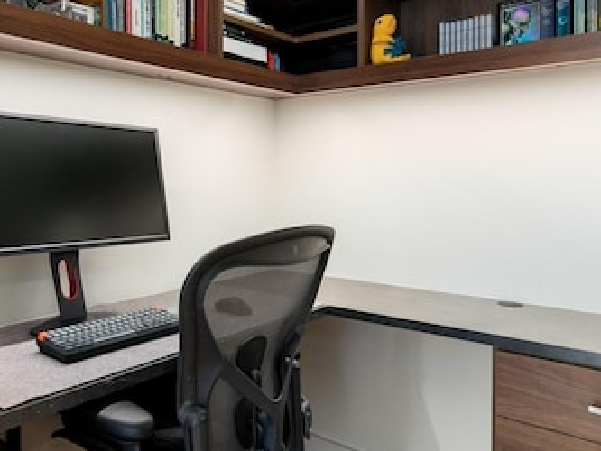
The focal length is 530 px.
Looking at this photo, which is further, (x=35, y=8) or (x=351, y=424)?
(x=351, y=424)

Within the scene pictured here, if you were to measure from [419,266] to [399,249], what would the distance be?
101 mm

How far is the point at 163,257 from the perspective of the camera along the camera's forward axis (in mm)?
2074

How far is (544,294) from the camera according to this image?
211 centimetres

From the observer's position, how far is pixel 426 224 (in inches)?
90.6

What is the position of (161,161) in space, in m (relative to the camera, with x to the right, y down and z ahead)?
(-0.53, -0.24, 1.94)

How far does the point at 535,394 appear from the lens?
1588 millimetres

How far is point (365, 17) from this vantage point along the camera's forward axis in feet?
6.99

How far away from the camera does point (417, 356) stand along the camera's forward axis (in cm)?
231

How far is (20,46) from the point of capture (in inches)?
55.9

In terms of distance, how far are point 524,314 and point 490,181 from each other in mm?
512

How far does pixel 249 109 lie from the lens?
2463mm

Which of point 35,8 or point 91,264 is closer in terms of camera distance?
point 35,8

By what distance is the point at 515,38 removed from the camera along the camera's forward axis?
2.00 meters

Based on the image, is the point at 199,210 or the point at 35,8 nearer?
the point at 35,8

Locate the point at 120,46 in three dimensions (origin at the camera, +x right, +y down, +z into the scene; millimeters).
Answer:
(-558, -556, 1539)

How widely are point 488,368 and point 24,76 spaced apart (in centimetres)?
194

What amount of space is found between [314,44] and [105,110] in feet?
3.54

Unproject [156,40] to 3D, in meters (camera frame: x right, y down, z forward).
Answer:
(-0.49, -0.63, 1.72)

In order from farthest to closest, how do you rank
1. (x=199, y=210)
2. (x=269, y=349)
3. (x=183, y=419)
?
(x=199, y=210), (x=269, y=349), (x=183, y=419)

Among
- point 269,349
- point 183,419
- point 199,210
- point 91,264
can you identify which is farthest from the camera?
point 199,210

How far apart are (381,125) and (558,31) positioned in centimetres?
71

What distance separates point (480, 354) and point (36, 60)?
1899mm
